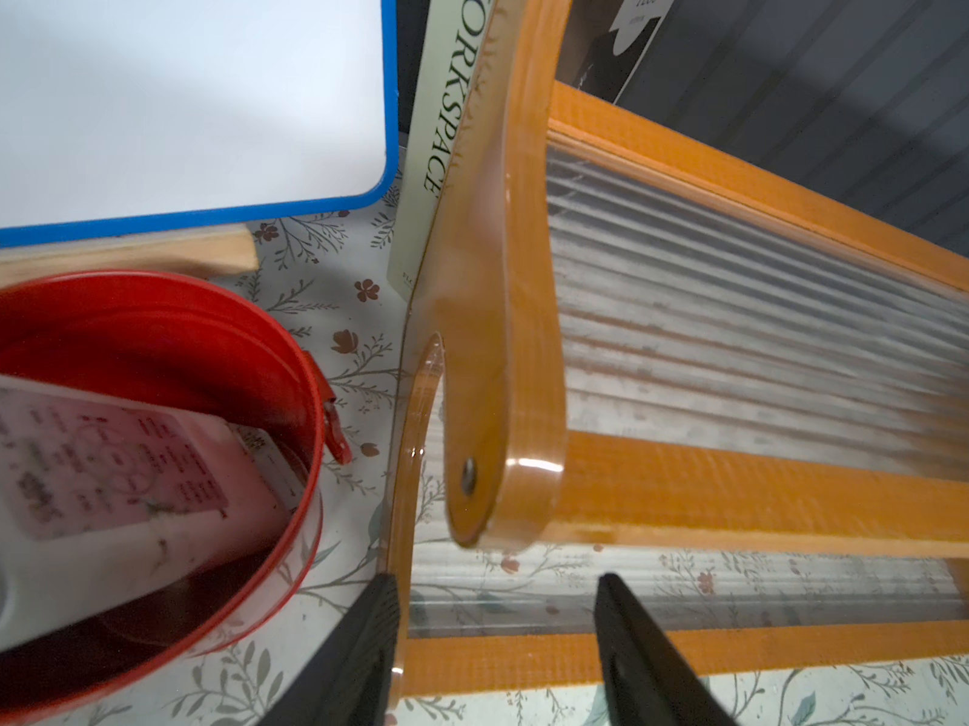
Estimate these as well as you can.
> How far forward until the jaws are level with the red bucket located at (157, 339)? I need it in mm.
roughly 61 millimeters
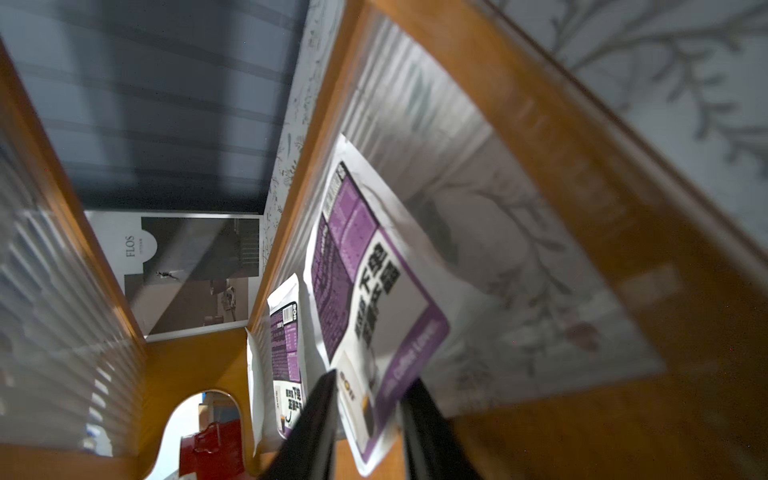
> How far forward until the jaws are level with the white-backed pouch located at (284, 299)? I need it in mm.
roughly 119 millimeters
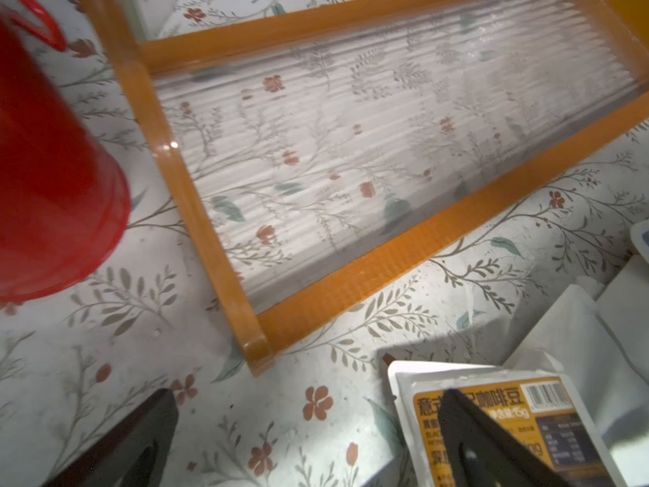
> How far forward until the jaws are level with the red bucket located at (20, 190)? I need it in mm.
roughly 29 millimeters
